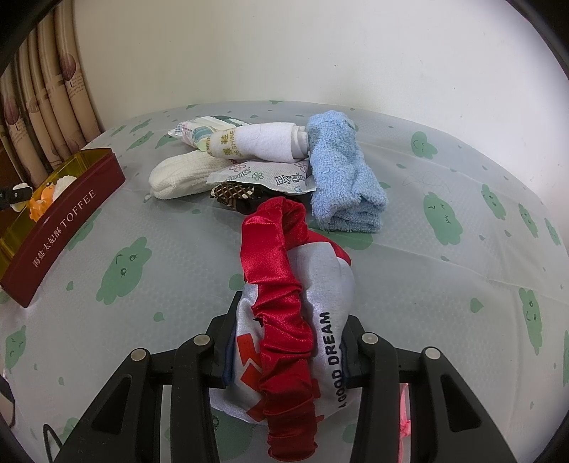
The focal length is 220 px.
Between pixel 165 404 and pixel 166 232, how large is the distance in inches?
5.17

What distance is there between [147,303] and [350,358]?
0.129 meters

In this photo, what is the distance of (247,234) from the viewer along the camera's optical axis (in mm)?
88

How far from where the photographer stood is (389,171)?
0.208 m

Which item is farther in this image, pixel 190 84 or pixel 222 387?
pixel 190 84

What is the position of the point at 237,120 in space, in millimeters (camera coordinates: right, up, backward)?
(-59, 157, -250)

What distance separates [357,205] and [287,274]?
0.256 ft

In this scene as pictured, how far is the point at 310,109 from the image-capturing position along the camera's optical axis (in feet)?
1.064

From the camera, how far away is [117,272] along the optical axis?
14.0 centimetres

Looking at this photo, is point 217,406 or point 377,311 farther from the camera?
point 377,311

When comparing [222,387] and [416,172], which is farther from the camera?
[416,172]

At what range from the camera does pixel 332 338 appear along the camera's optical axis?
0.075 metres

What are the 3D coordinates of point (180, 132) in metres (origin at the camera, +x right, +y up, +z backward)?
(-0.143, 0.152, -0.255)

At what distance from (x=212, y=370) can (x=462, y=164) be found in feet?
1.184

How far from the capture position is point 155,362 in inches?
2.51

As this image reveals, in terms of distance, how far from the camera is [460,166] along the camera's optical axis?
8.65 inches

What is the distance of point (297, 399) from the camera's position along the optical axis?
0.205ft
